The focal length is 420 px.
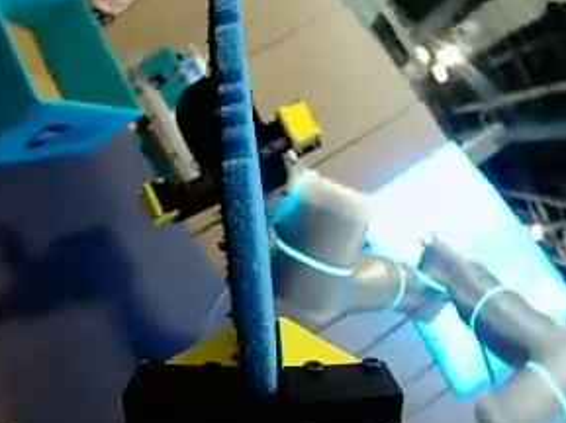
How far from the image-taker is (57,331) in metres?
0.42

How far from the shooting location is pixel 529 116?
17.951 ft

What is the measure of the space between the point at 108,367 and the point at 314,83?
83.40 inches

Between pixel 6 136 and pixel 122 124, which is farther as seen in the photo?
pixel 122 124

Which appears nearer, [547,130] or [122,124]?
[122,124]

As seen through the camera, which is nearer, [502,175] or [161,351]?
[161,351]

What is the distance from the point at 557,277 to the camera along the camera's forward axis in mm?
1464

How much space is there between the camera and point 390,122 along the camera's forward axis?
225.8 cm

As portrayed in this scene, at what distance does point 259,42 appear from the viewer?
7.767ft

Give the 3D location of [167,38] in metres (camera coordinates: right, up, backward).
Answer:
(-0.741, 1.101, -2.414)

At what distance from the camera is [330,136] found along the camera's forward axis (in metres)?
2.31

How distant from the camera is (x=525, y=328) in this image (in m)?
0.49

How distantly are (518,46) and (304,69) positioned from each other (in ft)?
13.97

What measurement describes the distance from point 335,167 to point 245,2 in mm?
1196

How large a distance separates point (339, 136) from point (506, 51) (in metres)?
4.41

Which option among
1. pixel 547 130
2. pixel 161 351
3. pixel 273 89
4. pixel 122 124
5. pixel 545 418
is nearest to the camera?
pixel 545 418

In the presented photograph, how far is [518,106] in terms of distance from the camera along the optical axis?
555.9 centimetres

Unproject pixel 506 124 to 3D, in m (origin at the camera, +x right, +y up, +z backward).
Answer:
(3.706, 1.336, -6.027)

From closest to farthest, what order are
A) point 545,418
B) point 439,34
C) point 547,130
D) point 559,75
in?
point 545,418 → point 559,75 → point 547,130 → point 439,34

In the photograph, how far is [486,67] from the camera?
18.370ft

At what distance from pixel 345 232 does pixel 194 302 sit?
0.48m

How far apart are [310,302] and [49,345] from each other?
314mm

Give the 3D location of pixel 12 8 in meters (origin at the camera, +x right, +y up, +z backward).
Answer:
(-0.489, 0.352, -0.563)
